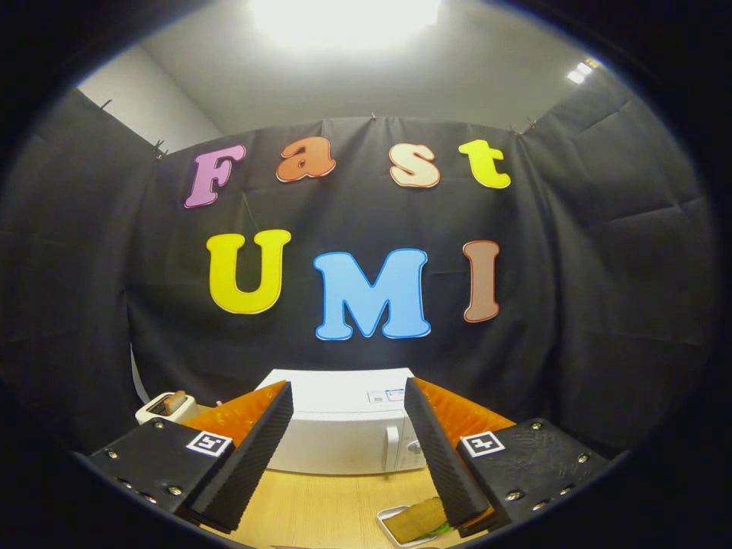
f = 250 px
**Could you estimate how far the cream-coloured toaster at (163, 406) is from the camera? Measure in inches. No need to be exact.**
Approx. 16 in.

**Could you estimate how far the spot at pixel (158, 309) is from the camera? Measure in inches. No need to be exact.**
Approx. 28 in.

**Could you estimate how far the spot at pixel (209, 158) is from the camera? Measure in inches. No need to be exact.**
Approx. 32 in.

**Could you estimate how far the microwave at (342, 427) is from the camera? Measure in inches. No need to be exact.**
Approx. 16 in.

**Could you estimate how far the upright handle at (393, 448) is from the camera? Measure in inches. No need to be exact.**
Approx. 16 in.

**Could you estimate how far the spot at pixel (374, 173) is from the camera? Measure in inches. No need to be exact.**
Approx. 32 in.

